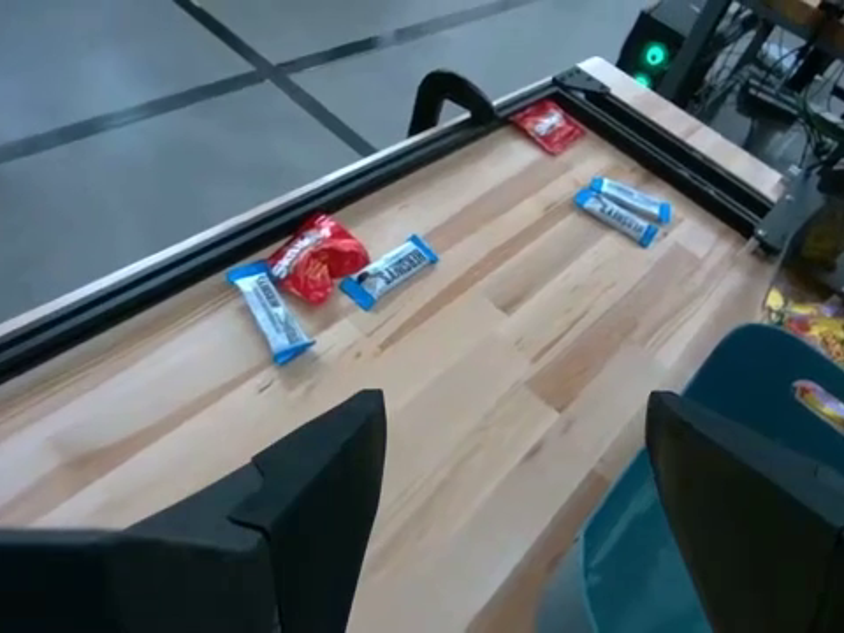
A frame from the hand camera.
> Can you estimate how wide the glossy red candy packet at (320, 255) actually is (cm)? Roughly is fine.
5
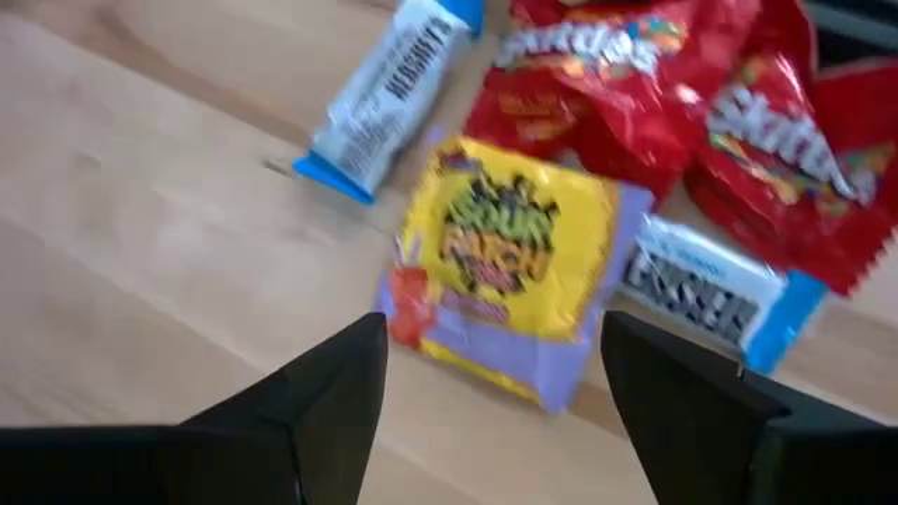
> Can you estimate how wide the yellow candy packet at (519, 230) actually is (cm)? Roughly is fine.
8
